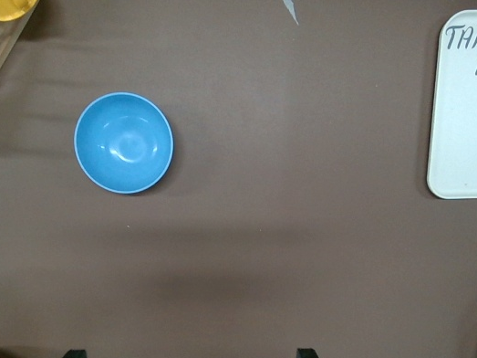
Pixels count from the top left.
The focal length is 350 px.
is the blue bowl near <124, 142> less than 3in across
no
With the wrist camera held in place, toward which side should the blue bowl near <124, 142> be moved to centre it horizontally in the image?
right
